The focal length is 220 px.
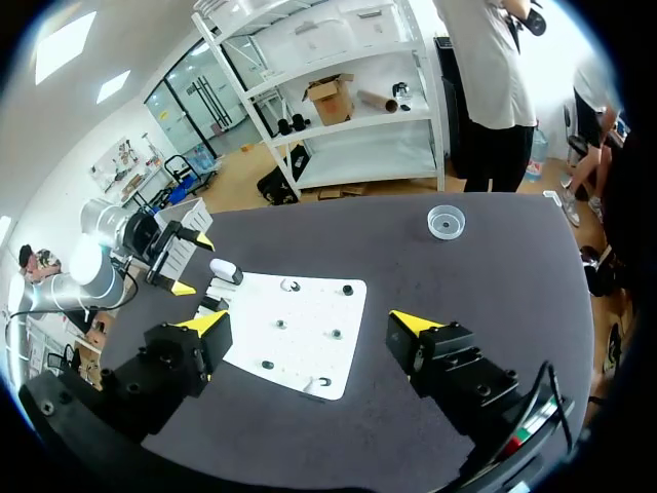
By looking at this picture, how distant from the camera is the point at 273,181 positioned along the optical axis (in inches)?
72.35

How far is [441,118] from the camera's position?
4.346ft

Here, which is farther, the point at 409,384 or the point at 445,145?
the point at 445,145

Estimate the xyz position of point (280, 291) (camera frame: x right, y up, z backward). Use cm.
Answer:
(-5.4, -7.9, -32.5)

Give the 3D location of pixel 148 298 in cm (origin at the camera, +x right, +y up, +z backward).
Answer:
(-47.9, -16.7, -46.7)

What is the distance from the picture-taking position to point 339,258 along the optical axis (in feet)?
1.093

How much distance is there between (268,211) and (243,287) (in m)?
0.204

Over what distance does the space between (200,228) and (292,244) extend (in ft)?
1.025

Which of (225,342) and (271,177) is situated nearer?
(225,342)

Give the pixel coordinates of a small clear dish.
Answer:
[448, 221]

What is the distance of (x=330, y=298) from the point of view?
0.945 feet

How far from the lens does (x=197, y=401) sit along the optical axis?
239 mm

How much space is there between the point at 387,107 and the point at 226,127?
320.3 centimetres

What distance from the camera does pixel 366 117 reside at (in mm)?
1101

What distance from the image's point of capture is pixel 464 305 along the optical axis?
0.692 feet

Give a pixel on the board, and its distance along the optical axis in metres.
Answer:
[308,339], 0.259 metres

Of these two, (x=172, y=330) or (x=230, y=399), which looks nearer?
(x=172, y=330)

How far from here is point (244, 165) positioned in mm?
2937

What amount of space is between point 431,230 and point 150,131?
15.930ft
